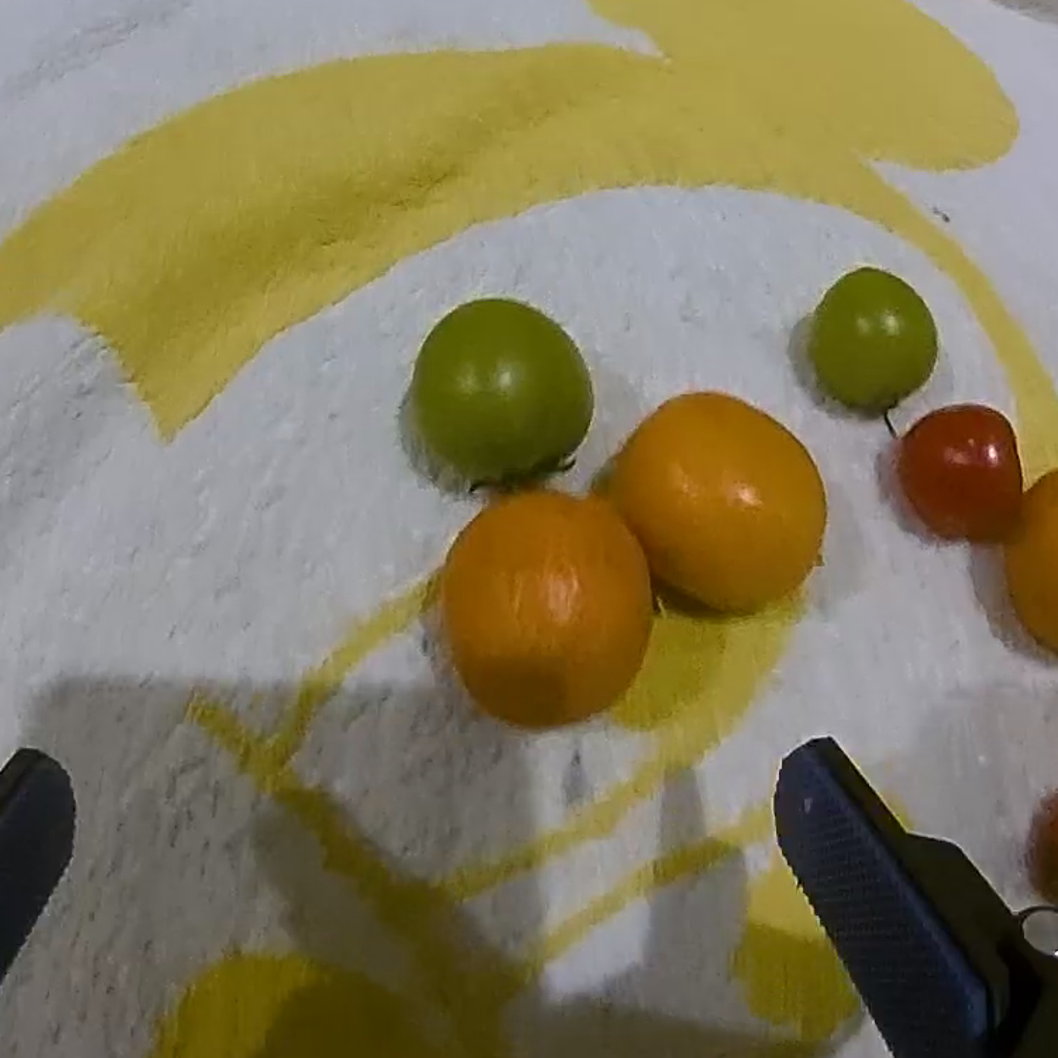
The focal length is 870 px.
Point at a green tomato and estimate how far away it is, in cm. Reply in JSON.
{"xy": [500, 389], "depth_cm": 14.9}
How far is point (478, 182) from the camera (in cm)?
20.1
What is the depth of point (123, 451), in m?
0.170
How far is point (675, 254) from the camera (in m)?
0.193
